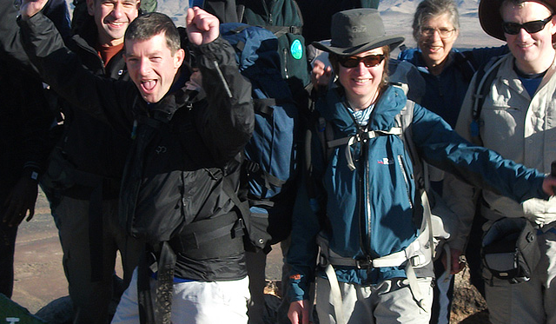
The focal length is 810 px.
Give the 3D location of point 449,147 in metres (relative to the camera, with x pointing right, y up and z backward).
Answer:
(0.66, 0.06, -3.06)

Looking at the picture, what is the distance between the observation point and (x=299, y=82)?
3451mm

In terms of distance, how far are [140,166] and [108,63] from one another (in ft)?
2.71

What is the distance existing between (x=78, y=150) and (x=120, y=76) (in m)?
0.39

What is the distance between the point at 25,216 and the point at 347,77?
7.00 ft

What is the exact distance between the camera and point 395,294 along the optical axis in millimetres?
3056

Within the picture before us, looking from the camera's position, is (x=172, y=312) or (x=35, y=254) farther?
(x=35, y=254)

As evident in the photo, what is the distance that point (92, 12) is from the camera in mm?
3918

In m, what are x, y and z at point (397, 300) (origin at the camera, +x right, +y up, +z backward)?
(0.45, -0.53, -3.05)

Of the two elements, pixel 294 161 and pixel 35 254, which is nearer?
pixel 294 161

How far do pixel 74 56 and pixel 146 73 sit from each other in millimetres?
542

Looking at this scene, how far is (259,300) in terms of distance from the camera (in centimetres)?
447

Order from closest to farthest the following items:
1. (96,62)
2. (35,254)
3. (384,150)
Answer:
(384,150), (96,62), (35,254)

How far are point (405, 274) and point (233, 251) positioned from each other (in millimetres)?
677

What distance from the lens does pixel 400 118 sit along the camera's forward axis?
316 centimetres

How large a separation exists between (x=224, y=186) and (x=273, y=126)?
0.32m

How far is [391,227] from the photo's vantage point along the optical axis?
306 cm

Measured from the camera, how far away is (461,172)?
9.96 feet

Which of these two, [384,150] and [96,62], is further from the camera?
[96,62]

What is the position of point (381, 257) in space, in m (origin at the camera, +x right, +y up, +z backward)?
(0.40, -0.36, -3.06)

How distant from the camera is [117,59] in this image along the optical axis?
12.4 ft

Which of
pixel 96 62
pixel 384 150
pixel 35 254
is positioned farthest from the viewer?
pixel 35 254

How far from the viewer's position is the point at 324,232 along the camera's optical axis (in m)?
3.22
